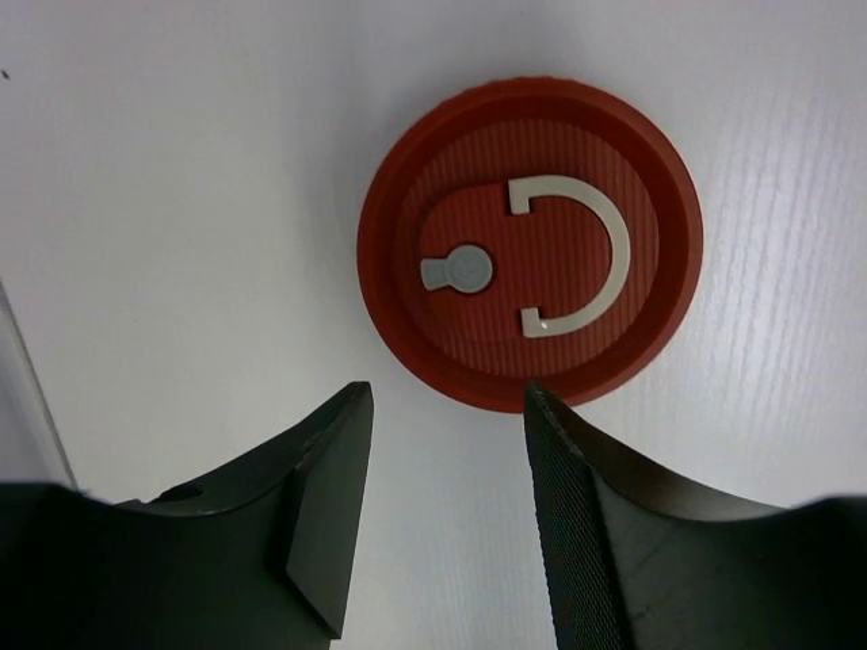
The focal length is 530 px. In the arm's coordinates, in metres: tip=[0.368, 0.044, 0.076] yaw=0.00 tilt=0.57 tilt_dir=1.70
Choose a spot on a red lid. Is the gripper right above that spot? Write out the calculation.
Red lid: pixel (531, 226)
Going straight down, the gripper lands at: (456, 340)
Gap right in the image ≈ 0.025 m
Gap up in the image ≈ 0.042 m
Image right, in the arm's axes = (cos(yaw), sin(yaw)) = (cos(0.00), sin(0.00)) = (1.000, 0.000)
Image up, in the arm's axes = (-sin(yaw), cos(yaw)) = (0.000, 1.000)
Move = gap right · image right + gap up · image up = 0.025 · (1.000, 0.000) + 0.042 · (0.000, 1.000) = (0.025, 0.042) m
Goal = tip + move = (0.368, 0.044) + (0.025, 0.042) = (0.393, 0.086) m
Length of the move = √(0.025² + 0.042²) = 0.049 m
Lined up (within 0.02 m)? 0.049 ≥ 0.02, so no
